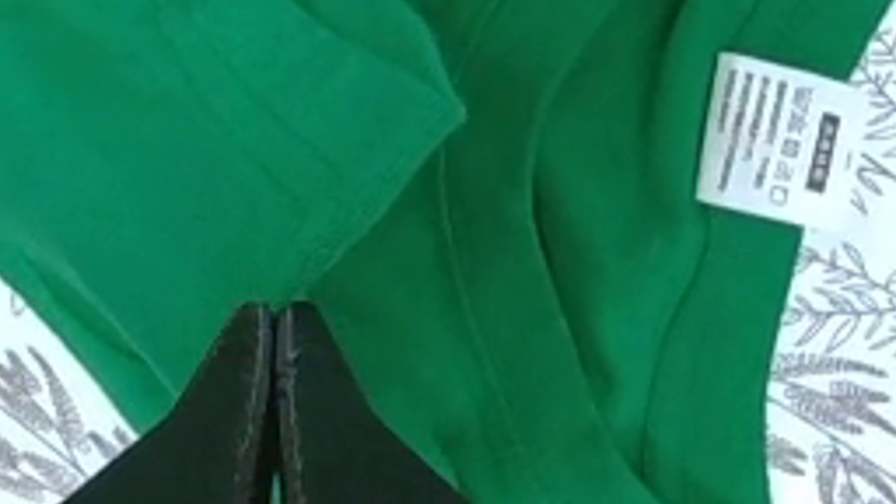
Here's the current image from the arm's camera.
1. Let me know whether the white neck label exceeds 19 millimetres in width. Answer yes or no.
Yes
